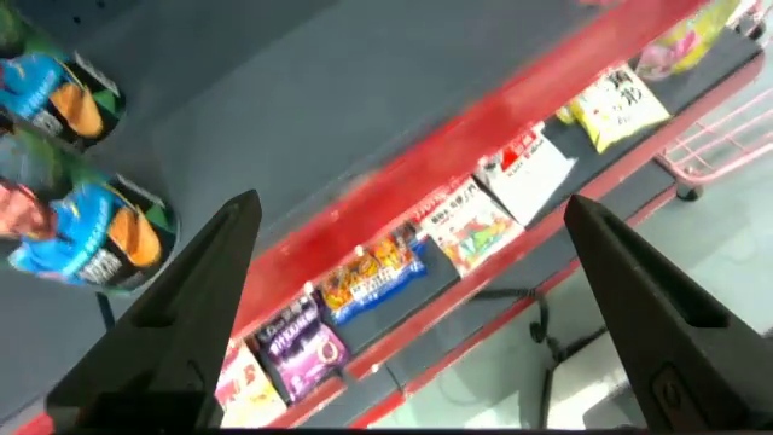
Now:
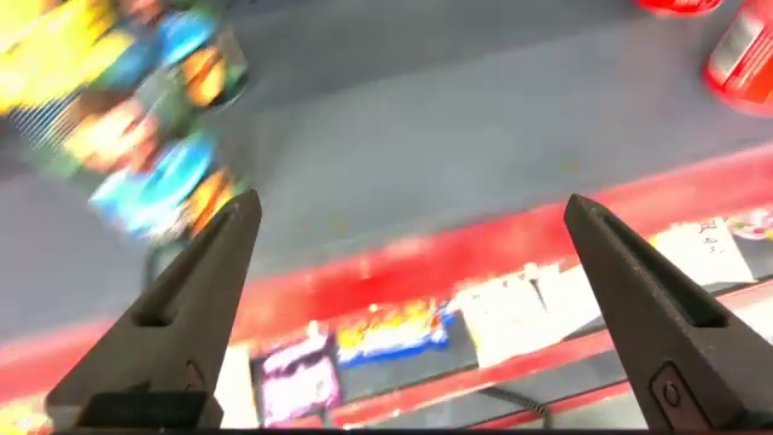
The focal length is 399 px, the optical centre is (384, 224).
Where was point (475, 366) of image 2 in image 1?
[459, 278]
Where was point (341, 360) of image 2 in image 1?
[337, 318]
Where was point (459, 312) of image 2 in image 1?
[427, 237]
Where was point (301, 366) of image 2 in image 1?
[303, 340]
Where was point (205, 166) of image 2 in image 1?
[108, 205]
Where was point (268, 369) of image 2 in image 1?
[275, 352]
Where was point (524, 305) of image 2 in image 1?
[482, 211]
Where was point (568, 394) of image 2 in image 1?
[551, 273]
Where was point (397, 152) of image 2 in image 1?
[294, 121]
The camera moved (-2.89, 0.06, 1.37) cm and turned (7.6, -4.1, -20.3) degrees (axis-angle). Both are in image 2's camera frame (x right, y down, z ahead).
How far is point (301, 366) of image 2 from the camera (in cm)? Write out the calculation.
In image 1: (303, 340)
Lens distortion: small
Corrected for the turn = (303, 340) rotated by (-7.6, 4.1, 20.3) degrees = (284, 365)
Parallax in x = 284 − 301 = -17 px
Pixels from centre = 284 − 384 = -100 px
Depth = (focal length × move right − pixels from centre × move ahead) ÷ parallax = (399 × (-2.89) − (-100) × 1.37) ÷ (-17) = (-1153.11 − (-137)) ÷ (-17) = -1016.11 ÷ (-17) = 59.8 cm
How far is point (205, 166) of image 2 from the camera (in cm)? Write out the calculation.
In image 1: (108, 205)
Lens distortion: small
Corrected for the turn = (108, 205) rotated by (-7.6, 4.1, 20.3) degrees = (164, 172)
Parallax in x = 164 − 205 = -41 px
Pixels from centre = 164 − 384 = -220 px
Depth = (focal length × move right − pixels from centre × move ahead) ÷ parallax = (399 × (-2.89) − (-220) × 1.37) ÷ (-41) = (-1153.11 − (-301.4)) ÷ (-41) = -851.71 ÷ (-41) = 20.8 cm
